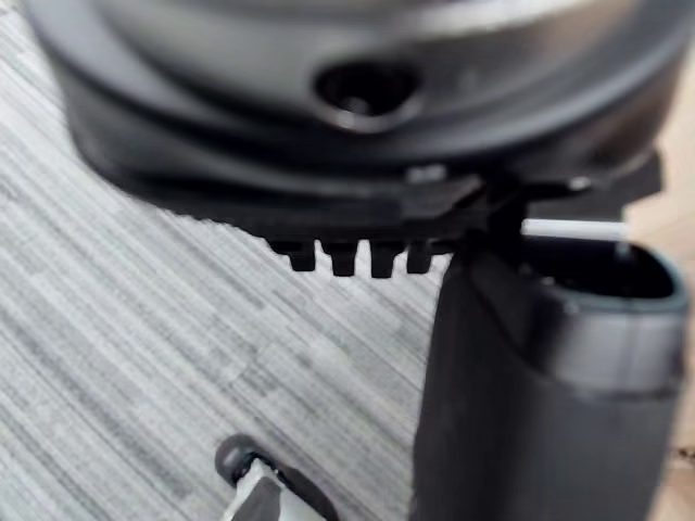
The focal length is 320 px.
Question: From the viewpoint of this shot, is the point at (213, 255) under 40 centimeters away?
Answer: Nope.

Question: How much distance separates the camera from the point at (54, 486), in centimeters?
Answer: 38.6 centimeters.

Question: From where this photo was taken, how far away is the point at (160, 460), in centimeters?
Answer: 42.2 centimeters.

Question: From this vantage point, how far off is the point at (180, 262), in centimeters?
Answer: 51.7 centimeters.

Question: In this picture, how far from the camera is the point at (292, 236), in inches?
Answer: 3.0 inches.

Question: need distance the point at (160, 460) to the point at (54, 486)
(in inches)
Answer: 4.6 inches.

